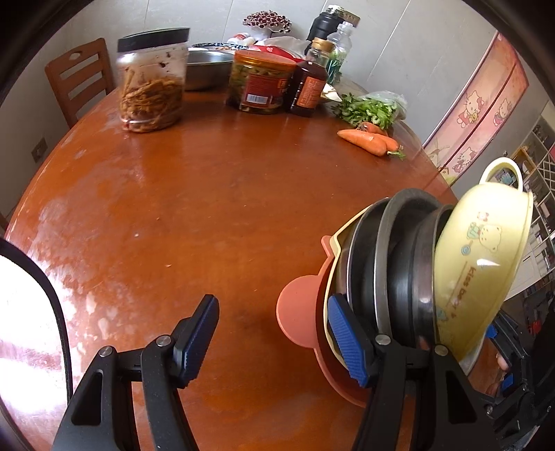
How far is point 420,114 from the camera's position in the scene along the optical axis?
3.388 ft

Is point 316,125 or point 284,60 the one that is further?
point 316,125

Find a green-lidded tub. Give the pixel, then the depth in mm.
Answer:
(260,81), 248 mm

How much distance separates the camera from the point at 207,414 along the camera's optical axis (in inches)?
3.86

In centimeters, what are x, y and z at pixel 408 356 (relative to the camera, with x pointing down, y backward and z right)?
(4.7, -6.5, 5.5)

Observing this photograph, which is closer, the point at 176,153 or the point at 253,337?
the point at 253,337

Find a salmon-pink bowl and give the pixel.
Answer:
[301, 312]

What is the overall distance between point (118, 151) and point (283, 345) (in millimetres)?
270

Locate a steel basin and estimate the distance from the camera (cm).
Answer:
(207, 70), 27.0 cm

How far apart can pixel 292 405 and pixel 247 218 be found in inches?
6.08

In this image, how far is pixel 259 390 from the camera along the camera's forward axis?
11.6 cm

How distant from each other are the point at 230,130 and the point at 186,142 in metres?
0.065

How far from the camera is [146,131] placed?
0.699ft

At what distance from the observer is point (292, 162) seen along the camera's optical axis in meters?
0.246

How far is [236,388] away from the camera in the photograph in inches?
4.47

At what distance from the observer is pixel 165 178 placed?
184mm

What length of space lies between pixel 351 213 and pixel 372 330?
16.6 cm

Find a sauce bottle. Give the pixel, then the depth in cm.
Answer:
(310, 83), 27.1 cm

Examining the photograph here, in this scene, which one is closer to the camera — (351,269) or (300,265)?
(351,269)

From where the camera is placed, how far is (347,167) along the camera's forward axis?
0.276m

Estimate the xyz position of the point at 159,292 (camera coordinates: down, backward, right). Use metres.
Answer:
(0.036, -0.132, -0.082)
